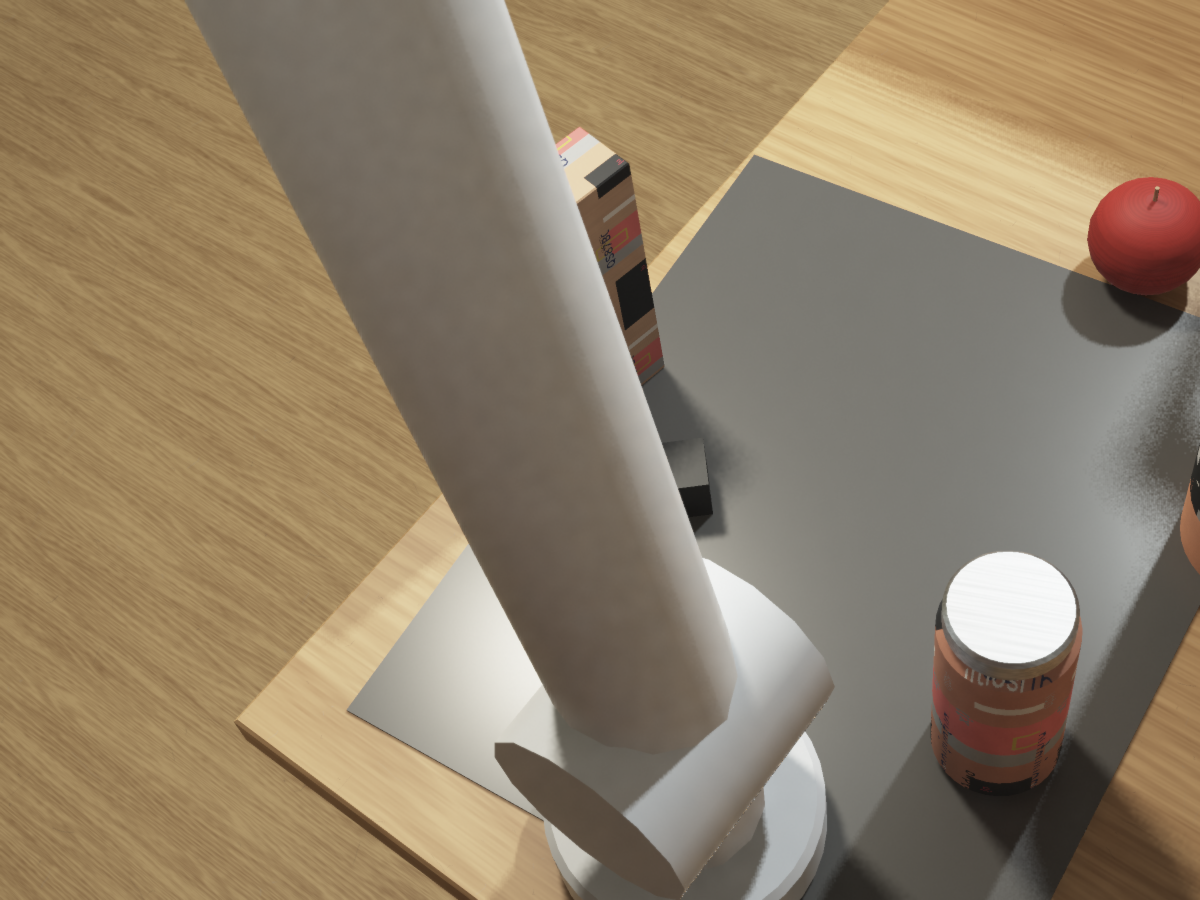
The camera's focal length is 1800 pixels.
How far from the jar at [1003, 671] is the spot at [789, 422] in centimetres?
28.6 cm.
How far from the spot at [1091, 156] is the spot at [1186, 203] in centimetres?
11.9 cm.
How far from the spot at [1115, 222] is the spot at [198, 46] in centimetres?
167.0 cm.
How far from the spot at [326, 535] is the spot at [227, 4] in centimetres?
151.1 cm.
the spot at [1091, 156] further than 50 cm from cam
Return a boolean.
True
